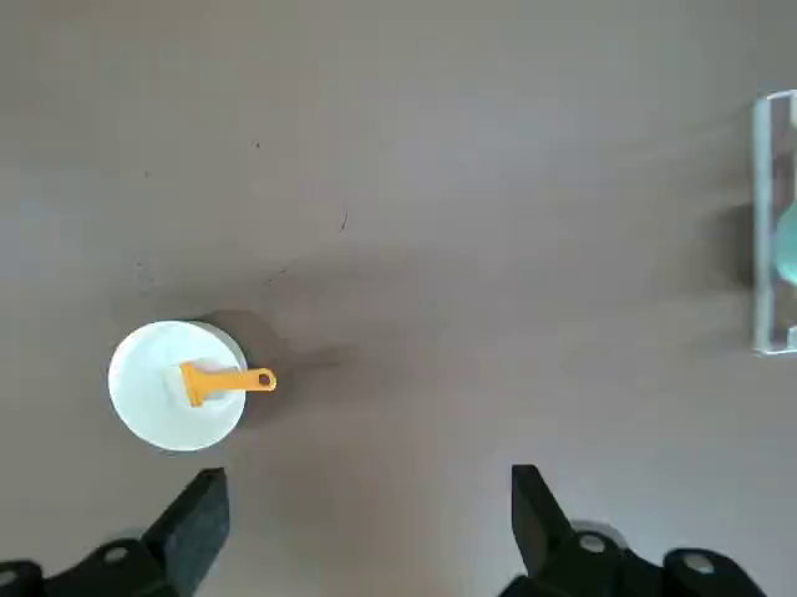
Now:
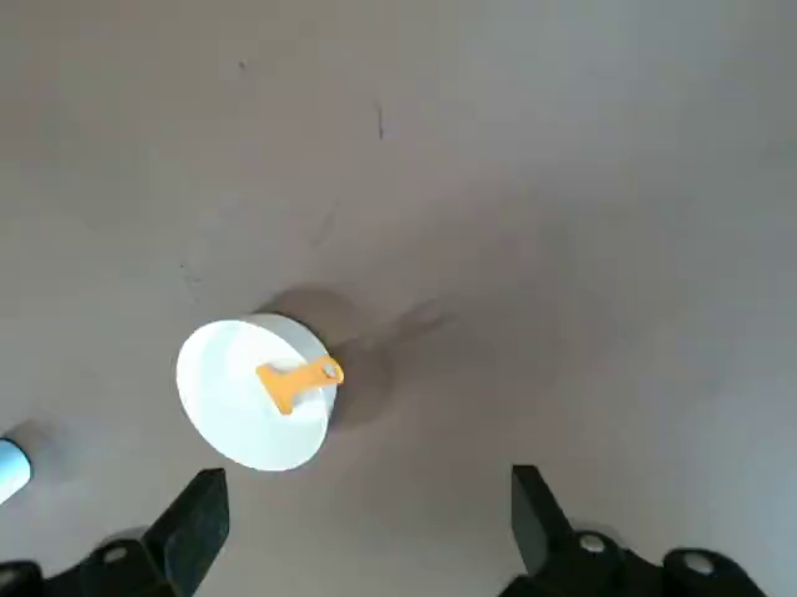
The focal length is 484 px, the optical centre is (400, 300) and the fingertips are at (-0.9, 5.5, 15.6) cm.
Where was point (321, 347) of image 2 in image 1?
[244, 361]
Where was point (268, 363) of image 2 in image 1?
[193, 363]
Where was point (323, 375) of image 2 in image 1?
[254, 382]
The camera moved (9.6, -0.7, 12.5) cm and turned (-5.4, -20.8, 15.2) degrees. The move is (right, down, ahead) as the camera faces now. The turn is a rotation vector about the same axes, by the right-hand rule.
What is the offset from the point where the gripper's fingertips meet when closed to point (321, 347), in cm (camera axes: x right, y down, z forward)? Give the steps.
Match in image 1: (244, 361)
Lens distortion: small
Without the rotation = (244, 361) rotated by (5.4, 20.8, -15.2) degrees = (438, 328)
Disparity in x = 438 − 321 = 117 px
Pixels from centre = 438 − 400 = 38 px
Depth = (focal length × move right − pixels from centre × move ahead) / disparity = (484 × 9.6 − 38 × 12.5) / 117 = (4646.4 − 475) / 117 = 4171.4 / 117 = 35.7 cm
Right of the camera = (x − centre x) × depth / focal length = (321 − 400) × 35.7 / 484 = -5.8 cm
Down from the camera = (y − centre y) × depth / focal length = (347 − 300) × 35.7 / 484 = 3.5 cm
Offset = (right, down, depth) − fingertips = (-5.8, 3.5, 35.7) − (-0.9, 5.5, 15.6) = (-4.9, -2.0, 20.1) cm
If I closed now, would that point be between the fingertips? no
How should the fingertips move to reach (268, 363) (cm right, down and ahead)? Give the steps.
Match in image 1: (193, 363)
Lens distortion: small
Without the rotation = (193, 363) rotated by (5.4, 20.8, -15.2) degrees = (395, 340)
Disparity in x = 395 − 268 = 127 px
Pixels from centre = 395 − 400 = -5 px
Depth = (focal length × move right − pixels from centre × move ahead) / disparity = (484 × 9.6 − (-5) × 12.5) / 127 = (4646.4 − (-62.5)) / 127 = 4708.9 / 127 = 37.1 cm
Right of the camera = (x − centre x) × depth / focal length = (268 − 400) × 37.1 / 484 = -10.1 cm
Down from the camera = (y − centre y) × depth / focal length = (363 − 300) × 37.1 / 484 = 4.8 cm
Offset = (right, down, depth) − fingertips = (-10.1, 4.8, 37.1) − (-0.9, 5.5, 15.6) = (-9.2, -0.7, 21.5) cm
If I closed now, would that point be between the fingertips? no
